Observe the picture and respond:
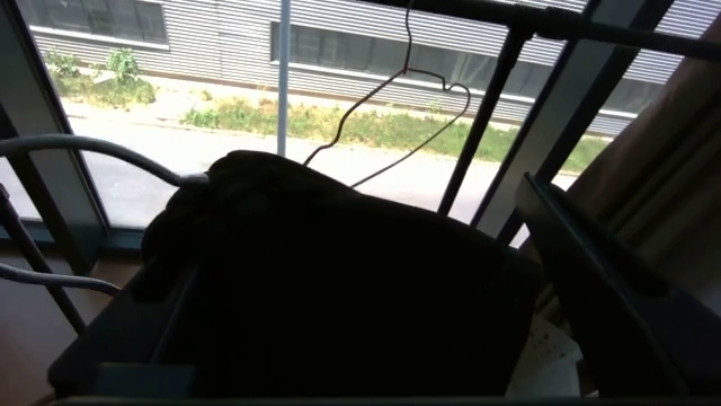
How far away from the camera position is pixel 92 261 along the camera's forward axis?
0.802m

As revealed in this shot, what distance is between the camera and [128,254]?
0.832m

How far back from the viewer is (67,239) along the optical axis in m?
0.726

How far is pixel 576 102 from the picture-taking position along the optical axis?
0.568 metres

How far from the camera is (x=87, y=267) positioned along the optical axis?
78.7 centimetres

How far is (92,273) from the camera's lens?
802mm

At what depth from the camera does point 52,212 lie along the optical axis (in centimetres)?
68.4

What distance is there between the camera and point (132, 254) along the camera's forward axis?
83.5cm

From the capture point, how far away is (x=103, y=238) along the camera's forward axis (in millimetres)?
832

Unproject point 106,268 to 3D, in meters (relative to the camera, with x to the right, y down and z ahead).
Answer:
(-0.567, 0.147, 0.811)
